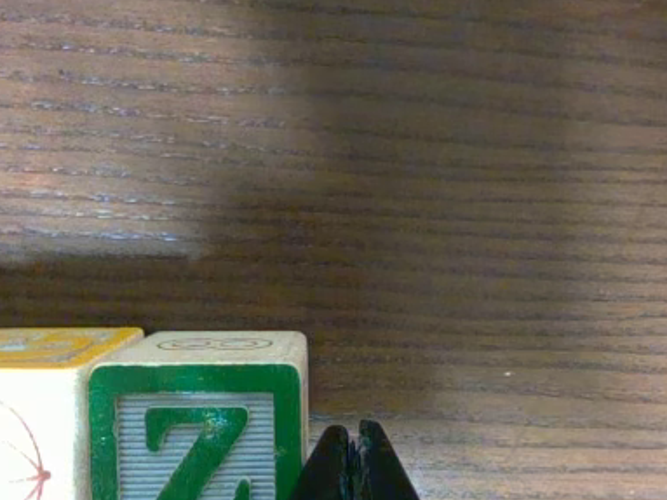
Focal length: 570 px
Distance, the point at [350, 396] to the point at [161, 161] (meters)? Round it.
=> roughly 0.06 meters
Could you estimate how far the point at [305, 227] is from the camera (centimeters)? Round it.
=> It's roughly 11 centimeters from the lens.
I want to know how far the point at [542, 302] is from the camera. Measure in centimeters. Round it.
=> The depth is 11 centimeters.
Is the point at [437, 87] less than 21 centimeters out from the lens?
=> yes
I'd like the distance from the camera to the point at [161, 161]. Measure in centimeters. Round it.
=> Somewhere near 11 centimeters.
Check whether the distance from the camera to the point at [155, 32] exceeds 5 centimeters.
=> yes
